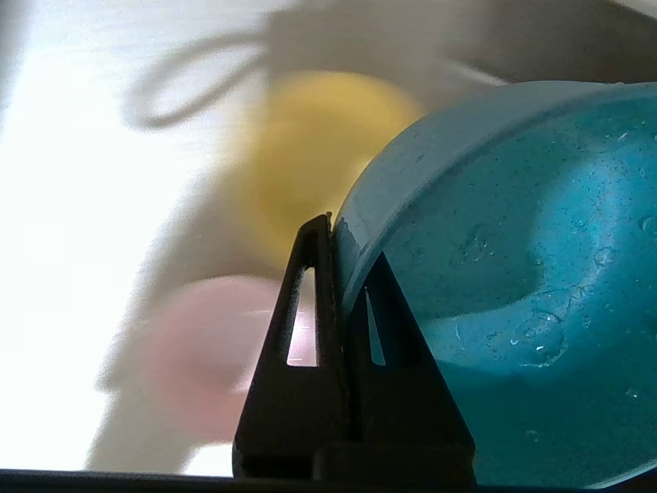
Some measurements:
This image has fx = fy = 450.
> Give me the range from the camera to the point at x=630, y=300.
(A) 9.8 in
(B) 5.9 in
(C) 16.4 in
B
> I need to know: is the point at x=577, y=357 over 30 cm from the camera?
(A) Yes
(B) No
B
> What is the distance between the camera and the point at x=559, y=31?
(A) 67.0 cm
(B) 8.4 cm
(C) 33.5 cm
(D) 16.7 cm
C
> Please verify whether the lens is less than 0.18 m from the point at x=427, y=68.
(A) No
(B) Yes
A
